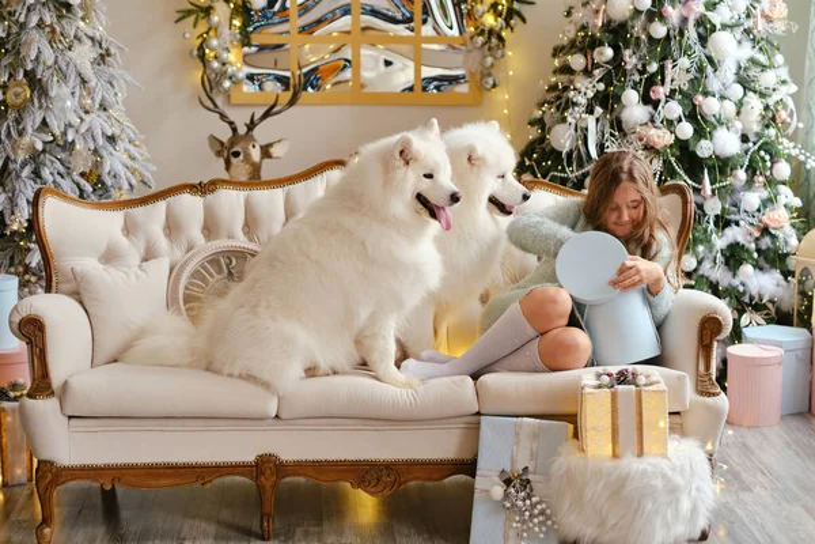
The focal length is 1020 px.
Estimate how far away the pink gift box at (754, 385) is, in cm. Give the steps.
Endpoints: (754, 343), (754, 427)
True size: about 32.8 cm
Apparent size = 427 - 343 = 84 px
Distance from the camera = focal length * true size / apparent size = 1020 * 32.8 / 84 = 398.3 cm
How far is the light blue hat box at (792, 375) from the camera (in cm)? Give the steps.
Endpoints: (782, 325), (782, 415)
True size: about 36.9 cm
Apparent size = 415 - 325 = 90 px
Distance from the camera = focal length * true size / apparent size = 1020 * 36.9 / 90 = 418.2 cm
